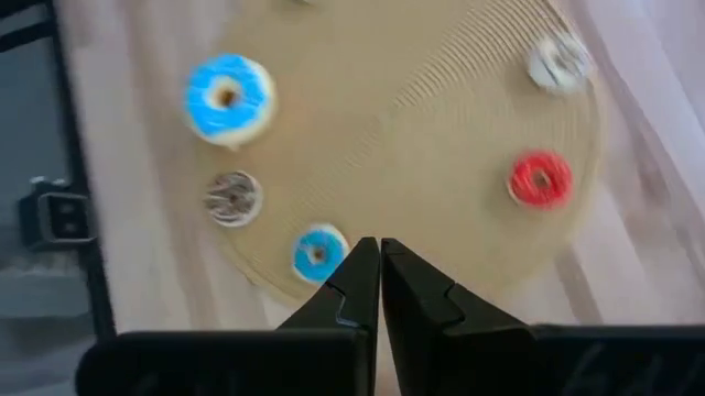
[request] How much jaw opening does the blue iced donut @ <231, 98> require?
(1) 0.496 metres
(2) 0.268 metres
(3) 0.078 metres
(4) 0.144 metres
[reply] (3)
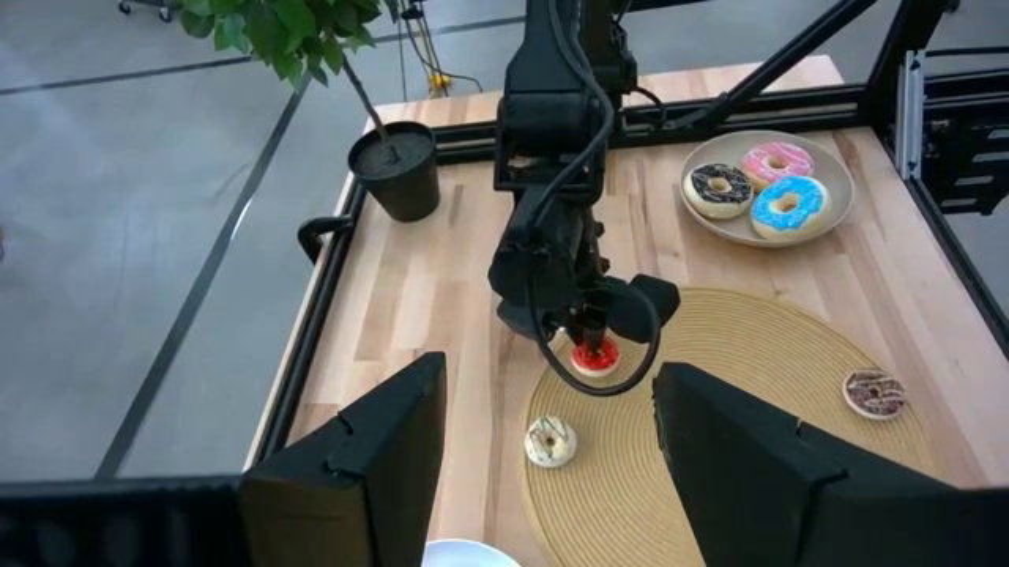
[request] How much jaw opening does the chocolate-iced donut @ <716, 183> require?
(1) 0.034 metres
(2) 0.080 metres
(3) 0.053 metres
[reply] (2)
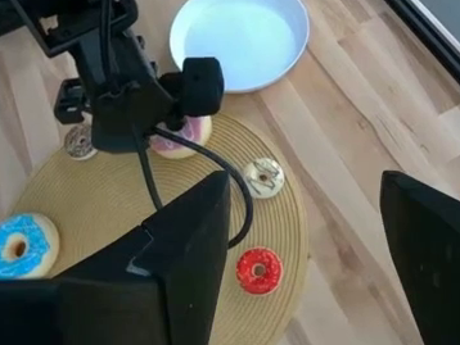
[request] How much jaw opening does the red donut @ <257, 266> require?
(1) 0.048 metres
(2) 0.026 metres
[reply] (1)
